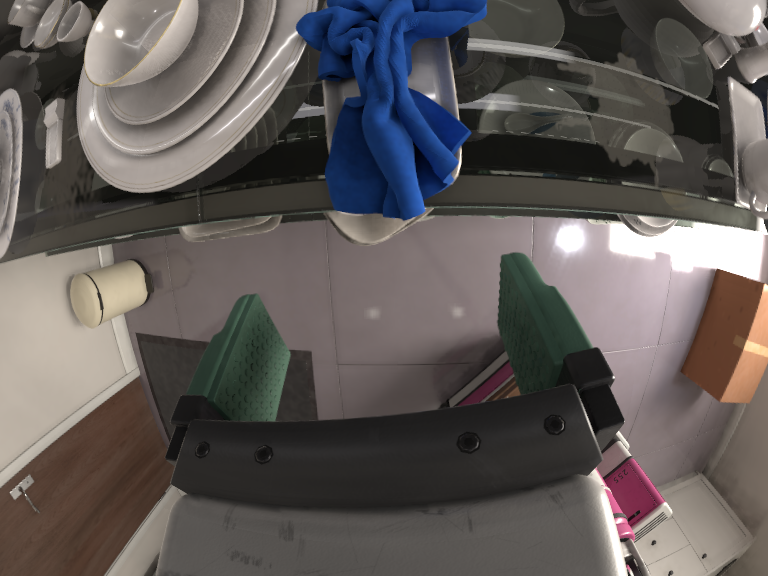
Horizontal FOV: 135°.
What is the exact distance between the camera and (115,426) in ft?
4.029

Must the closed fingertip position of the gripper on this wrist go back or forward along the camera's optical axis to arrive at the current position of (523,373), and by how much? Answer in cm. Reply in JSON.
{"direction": "back", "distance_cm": 3.1}

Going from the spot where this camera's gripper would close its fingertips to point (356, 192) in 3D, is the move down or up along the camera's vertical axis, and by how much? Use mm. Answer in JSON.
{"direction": "up", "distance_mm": 73}

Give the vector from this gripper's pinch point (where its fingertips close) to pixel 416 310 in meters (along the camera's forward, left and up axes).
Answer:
(1.144, -0.128, -0.079)

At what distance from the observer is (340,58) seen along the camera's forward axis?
19.3 centimetres

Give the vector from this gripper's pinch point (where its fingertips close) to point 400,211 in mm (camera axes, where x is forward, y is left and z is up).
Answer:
(55, -10, 54)

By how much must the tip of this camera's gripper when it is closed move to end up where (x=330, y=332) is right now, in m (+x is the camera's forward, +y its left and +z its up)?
(1.193, 0.220, -0.174)

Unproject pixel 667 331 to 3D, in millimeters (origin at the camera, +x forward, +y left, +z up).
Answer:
(1217, -1454, -223)

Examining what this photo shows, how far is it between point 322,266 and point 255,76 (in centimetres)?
107.6

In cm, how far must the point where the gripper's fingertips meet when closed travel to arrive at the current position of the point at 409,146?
10.8

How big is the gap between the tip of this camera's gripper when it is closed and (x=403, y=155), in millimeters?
98

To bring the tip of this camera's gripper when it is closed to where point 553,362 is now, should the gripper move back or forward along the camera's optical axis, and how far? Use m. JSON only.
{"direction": "back", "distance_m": 0.057}

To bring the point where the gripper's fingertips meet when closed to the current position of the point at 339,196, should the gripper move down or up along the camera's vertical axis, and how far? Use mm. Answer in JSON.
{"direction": "up", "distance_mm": 71}

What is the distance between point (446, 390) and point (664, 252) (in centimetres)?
123.4

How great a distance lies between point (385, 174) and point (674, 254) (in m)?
1.686

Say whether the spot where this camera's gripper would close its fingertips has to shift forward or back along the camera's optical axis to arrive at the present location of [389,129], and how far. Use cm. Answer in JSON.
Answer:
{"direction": "forward", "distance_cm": 4.3}

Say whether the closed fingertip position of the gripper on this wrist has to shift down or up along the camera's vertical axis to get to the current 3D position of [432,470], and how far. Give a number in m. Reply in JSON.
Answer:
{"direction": "down", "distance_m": 0.025}

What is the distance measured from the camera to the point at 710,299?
3.707 ft

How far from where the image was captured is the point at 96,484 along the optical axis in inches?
38.46

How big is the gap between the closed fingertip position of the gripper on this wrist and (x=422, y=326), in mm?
1178
